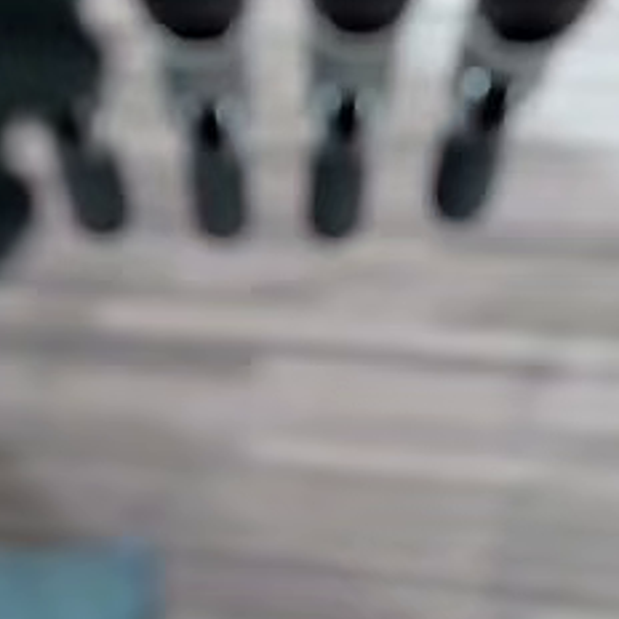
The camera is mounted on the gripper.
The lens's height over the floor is 60.8 cm.
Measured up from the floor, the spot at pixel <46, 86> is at 55.4 cm.
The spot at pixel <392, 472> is 0.0 cm above the floor.
